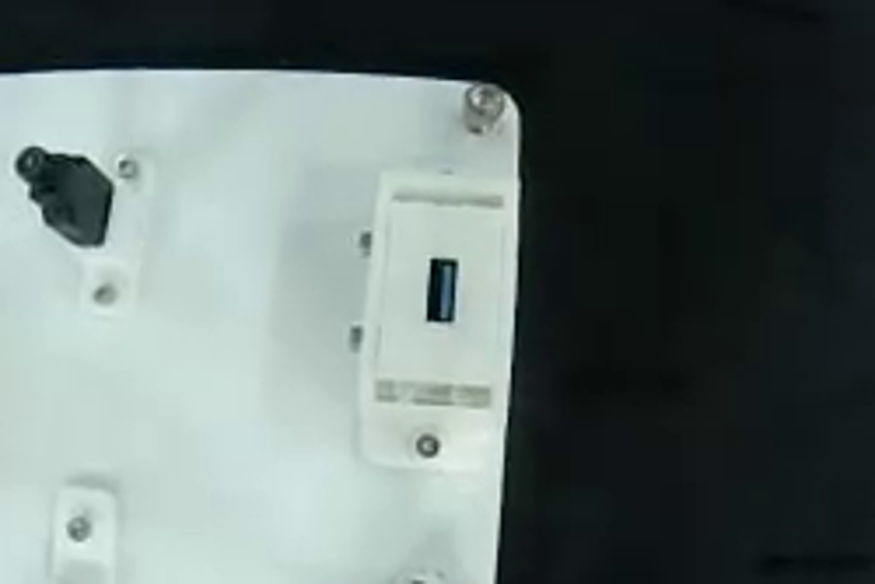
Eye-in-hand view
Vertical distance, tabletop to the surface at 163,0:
0.0 cm
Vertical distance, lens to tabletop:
16.5 cm
